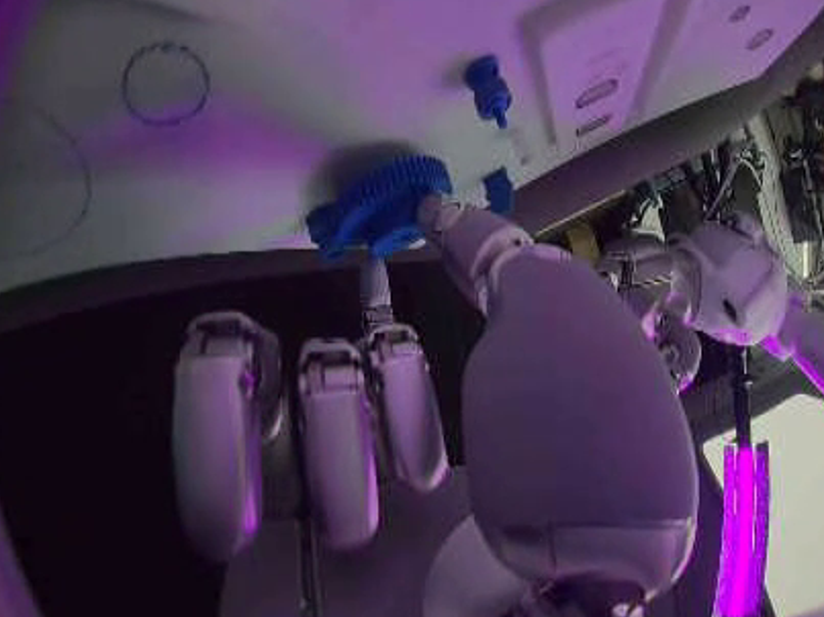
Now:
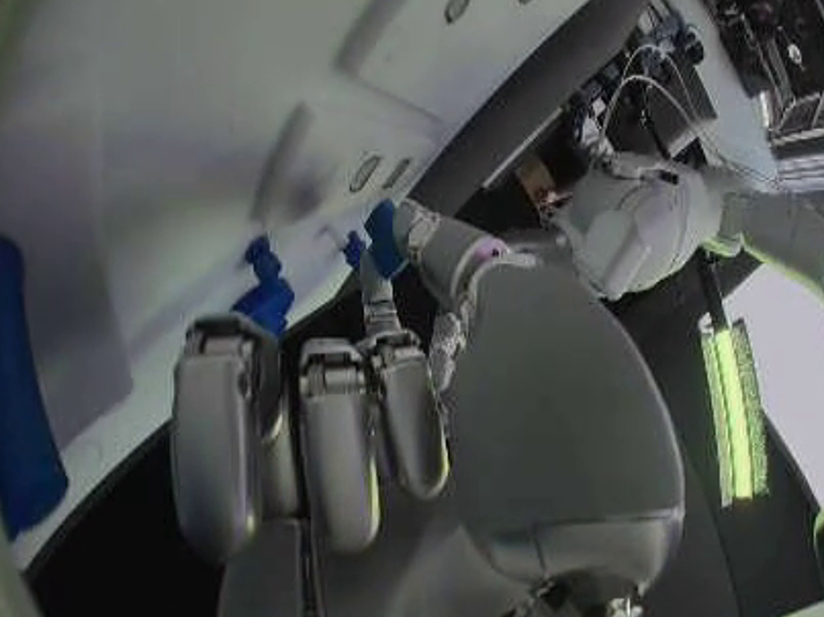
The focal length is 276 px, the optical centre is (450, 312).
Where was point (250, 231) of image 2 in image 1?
[511, 34]
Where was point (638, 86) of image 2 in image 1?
[719, 189]
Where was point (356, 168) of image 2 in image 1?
[597, 80]
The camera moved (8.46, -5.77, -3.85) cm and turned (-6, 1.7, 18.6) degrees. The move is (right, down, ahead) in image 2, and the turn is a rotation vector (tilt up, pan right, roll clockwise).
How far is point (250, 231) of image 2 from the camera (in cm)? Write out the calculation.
Match in image 1: (511, 34)
Lens distortion: too large to triangulate
Estimated depth ~ 10.6 cm
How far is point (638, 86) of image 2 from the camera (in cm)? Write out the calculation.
Match in image 1: (719, 189)
Lens distortion: too large to triangulate
Estimated depth ~ 47.0 cm
